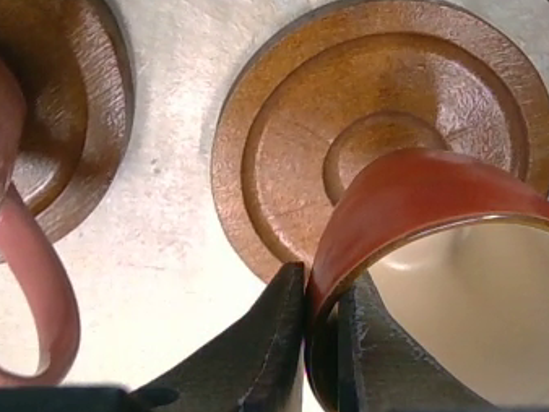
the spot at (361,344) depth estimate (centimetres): 9
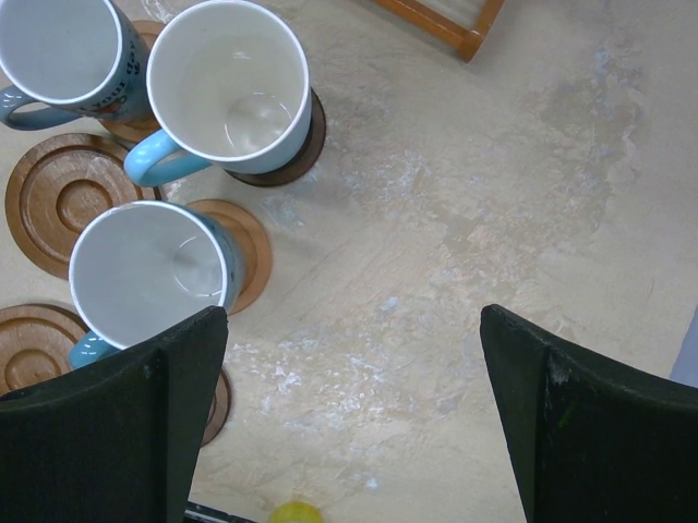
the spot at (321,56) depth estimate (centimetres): 33
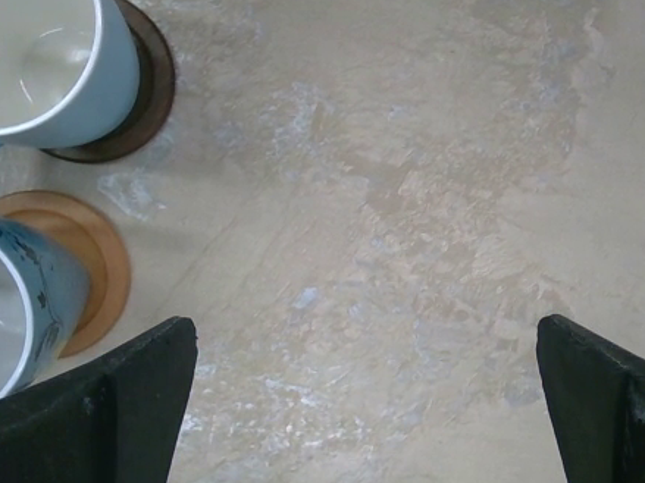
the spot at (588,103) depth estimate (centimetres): 34
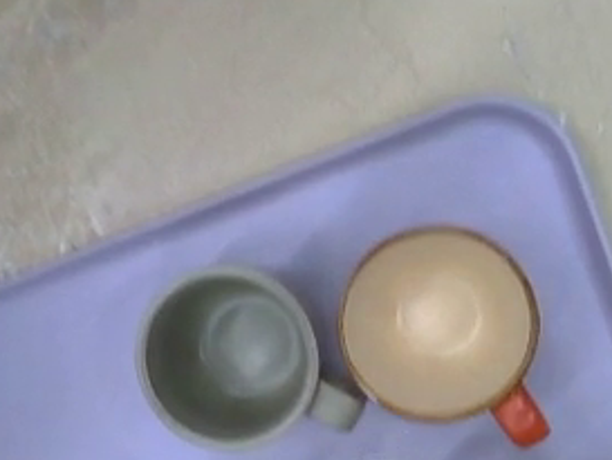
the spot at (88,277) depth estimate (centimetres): 37
